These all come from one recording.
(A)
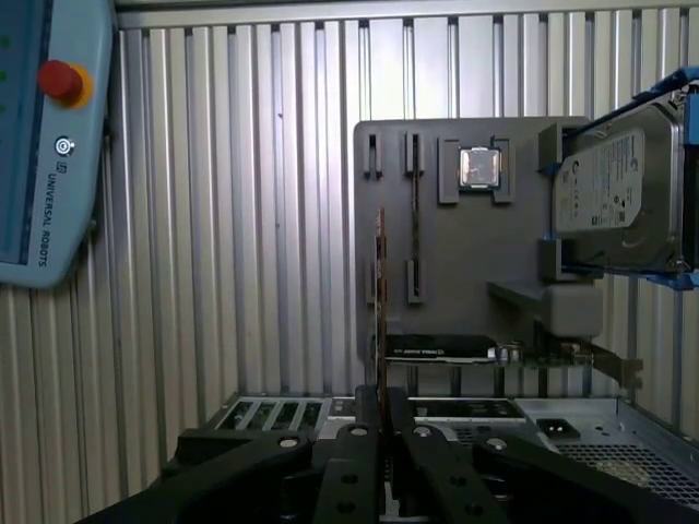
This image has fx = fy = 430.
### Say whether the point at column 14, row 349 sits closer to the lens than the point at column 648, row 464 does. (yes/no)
no

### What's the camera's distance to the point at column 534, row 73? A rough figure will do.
37 cm

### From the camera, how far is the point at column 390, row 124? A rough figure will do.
38 cm

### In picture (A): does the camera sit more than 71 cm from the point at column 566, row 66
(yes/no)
no

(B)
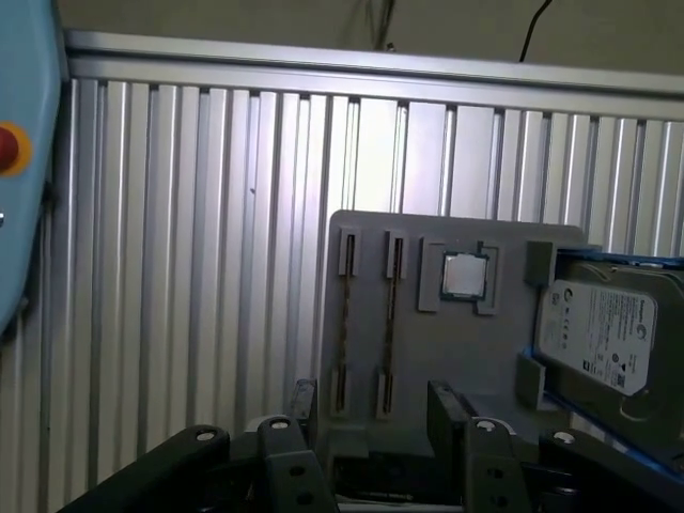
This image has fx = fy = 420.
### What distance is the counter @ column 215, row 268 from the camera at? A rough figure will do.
34 cm

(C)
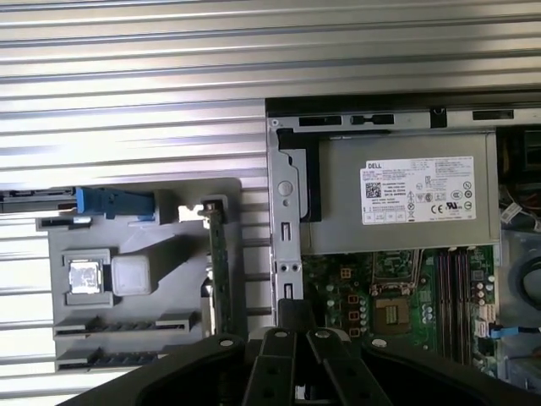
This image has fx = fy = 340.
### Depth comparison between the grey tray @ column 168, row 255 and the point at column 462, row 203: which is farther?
the grey tray @ column 168, row 255

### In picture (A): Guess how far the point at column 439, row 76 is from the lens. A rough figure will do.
38 cm

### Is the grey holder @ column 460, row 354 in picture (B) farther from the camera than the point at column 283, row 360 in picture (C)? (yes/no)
yes

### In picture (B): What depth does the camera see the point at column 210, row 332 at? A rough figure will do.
34 cm

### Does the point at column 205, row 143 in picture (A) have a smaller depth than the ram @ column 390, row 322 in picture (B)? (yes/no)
no

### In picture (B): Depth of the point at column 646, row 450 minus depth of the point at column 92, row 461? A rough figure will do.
-12 cm

